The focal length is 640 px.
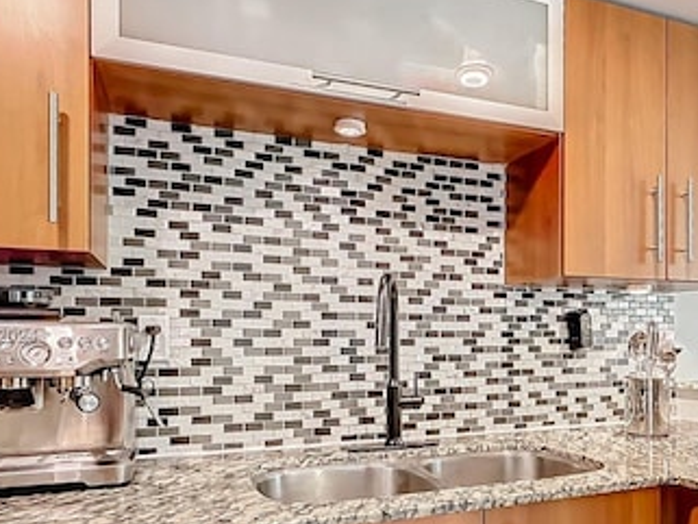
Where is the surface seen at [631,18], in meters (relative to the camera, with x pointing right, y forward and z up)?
(0.80, 1.78, 0.68)

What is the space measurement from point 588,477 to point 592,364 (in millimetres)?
823

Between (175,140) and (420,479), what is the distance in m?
1.06

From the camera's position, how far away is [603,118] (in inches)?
67.6

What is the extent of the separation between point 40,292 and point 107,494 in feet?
1.48

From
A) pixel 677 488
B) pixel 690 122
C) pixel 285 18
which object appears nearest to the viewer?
pixel 677 488

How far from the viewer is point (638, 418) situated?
188 centimetres

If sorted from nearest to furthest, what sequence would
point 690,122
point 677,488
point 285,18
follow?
point 677,488 < point 285,18 < point 690,122

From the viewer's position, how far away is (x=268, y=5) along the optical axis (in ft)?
4.96

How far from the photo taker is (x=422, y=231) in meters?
1.88

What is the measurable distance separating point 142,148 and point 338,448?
0.90 meters

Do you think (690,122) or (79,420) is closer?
(79,420)

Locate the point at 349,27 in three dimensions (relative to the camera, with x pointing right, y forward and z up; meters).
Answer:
(0.01, 1.55, 0.53)

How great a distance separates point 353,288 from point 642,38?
109cm

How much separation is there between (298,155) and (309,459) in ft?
2.66

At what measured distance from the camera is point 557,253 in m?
1.68

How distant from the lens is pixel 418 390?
1.81 m

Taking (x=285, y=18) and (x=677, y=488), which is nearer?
(x=677, y=488)

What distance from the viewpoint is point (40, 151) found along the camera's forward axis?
4.43 feet

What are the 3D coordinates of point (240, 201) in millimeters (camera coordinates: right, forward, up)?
(-266, 1755, 147)

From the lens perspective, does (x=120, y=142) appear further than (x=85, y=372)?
Yes

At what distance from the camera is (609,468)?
1.36 m

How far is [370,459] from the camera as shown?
5.31ft
